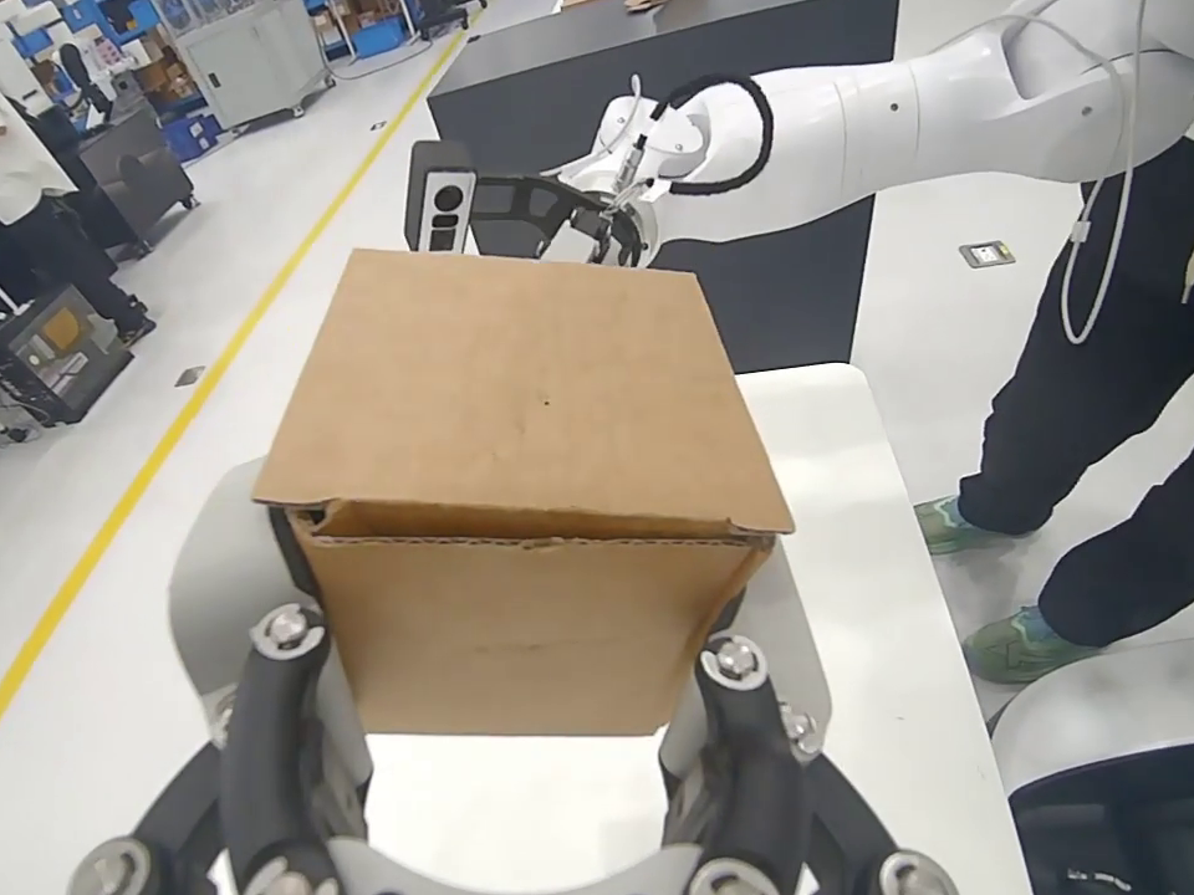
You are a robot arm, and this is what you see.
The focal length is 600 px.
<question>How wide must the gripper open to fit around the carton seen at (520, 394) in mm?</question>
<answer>82</answer>
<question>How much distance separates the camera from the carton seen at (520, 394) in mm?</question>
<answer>106</answer>
